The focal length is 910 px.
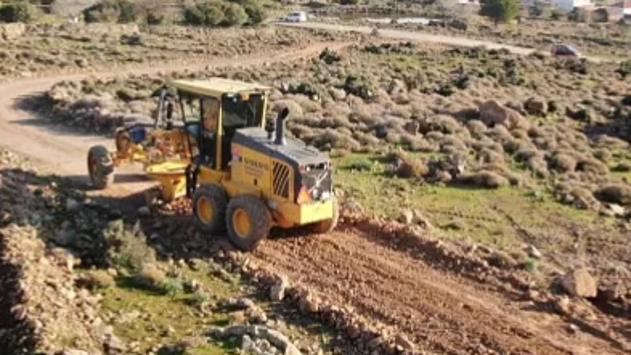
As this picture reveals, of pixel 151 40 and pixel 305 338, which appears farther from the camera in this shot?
pixel 151 40

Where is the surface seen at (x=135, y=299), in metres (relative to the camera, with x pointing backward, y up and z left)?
(-15.11, -2.01, 2.96)

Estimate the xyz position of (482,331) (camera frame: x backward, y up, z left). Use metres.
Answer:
(-14.08, -2.39, -2.59)

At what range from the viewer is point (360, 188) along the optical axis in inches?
900

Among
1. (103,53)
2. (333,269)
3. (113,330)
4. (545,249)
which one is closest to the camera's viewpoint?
(113,330)

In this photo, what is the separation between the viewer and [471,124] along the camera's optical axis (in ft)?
110

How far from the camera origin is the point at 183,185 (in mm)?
19419

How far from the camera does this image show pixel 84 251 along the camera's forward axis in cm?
1668

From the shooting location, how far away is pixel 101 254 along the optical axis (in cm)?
1636

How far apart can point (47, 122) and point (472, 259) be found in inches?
657

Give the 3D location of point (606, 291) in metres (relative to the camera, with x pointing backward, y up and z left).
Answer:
(-16.37, -2.06, -5.24)

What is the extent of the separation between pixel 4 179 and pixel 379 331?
1031 centimetres

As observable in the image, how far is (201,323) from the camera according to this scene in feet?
46.7

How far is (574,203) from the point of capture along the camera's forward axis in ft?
80.6

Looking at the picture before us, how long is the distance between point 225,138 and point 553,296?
697 cm

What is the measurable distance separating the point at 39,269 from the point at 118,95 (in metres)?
19.3

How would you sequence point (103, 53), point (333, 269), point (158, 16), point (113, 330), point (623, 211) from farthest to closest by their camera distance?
point (158, 16)
point (103, 53)
point (623, 211)
point (333, 269)
point (113, 330)

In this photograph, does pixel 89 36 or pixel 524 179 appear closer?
pixel 524 179

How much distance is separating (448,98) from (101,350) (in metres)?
29.3

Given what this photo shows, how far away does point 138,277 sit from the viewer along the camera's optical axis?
1573 centimetres

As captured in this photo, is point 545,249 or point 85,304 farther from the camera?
point 545,249

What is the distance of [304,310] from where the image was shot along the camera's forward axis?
14.8 meters

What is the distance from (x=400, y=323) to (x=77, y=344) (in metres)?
4.92
